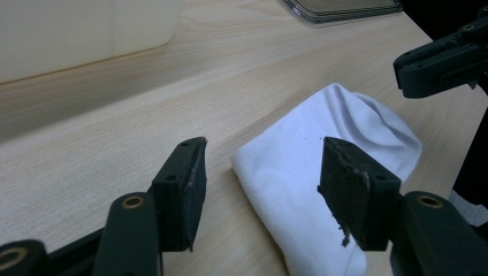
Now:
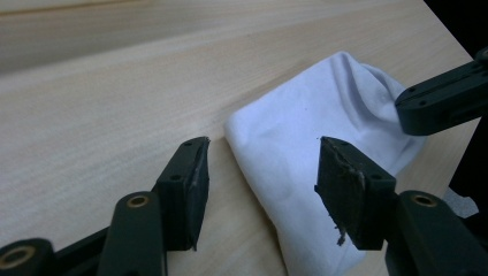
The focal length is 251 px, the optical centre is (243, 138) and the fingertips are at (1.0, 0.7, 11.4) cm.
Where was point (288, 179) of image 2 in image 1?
[290, 205]
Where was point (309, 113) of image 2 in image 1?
[307, 142]
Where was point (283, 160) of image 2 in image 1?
[286, 188]
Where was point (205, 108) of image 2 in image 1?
[213, 143]
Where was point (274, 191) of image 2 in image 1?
[278, 218]
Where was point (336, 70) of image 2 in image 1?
[330, 100]
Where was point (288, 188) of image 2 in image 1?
[291, 213]
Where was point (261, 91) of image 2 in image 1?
[264, 122]
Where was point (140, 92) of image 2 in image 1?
[157, 132]
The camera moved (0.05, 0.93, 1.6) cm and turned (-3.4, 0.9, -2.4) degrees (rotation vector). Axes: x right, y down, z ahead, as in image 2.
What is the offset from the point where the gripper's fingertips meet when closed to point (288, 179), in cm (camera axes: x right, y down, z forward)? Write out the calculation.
Match in image 1: (290, 205)
Lens distortion: small
Corrected for the turn = (290, 205) rotated by (3.4, -0.9, 2.4) degrees = (283, 191)
Disparity in y = 191 - 179 = 12 px
Pixels from centre = 191 - 138 = 53 px
Depth = (focal length * move down - pixels from centre * move ahead) / disparity = (251 * 0.93 - 53 * 1.6) / 12 = (233.43 - 84.8) / 12 = 148.63 / 12 = 12.4 cm
Right of the camera = (x - centre x) * depth / focal length = (288 - 243) * 12.4 / 251 = 2.2 cm
Down from the camera = (y - centre y) * depth / focal length = (179 - 138) * 12.4 / 251 = 2.0 cm
Offset = (right, down, depth) - fingertips = (2.2, 2.0, 12.4) - (1.0, 0.7, 11.4) = (1.2, 1.3, 1.0) cm
If I closed now, would that point be between the fingertips? maybe
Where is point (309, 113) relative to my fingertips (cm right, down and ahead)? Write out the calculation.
Match in image 1: (307, 142)
Lens distortion: small
Corrected for the turn = (307, 142) rotated by (3.4, -0.9, 2.4) degrees = (303, 130)
Disparity in y = 130 - 113 = 17 px
Pixels from centre = 130 - 138 = -8 px
Depth = (focal length * move down - pixels from centre * move ahead) / disparity = (251 * 0.93 - (-8) * 1.6) / 17 = (233.43 - (-12.8)) / 17 = 246.23 / 17 = 14.5 cm
Right of the camera = (x - centre x) * depth / focal length = (309 - 243) * 14.5 / 251 = 3.8 cm
Down from the camera = (y - centre y) * depth / focal length = (113 - 138) * 14.5 / 251 = -1.4 cm
Offset = (right, down, depth) - fingertips = (3.8, -1.4, 14.5) - (1.0, 0.7, 11.4) = (2.8, -2.1, 3.1) cm
If I closed now, would that point be between the fingertips? no
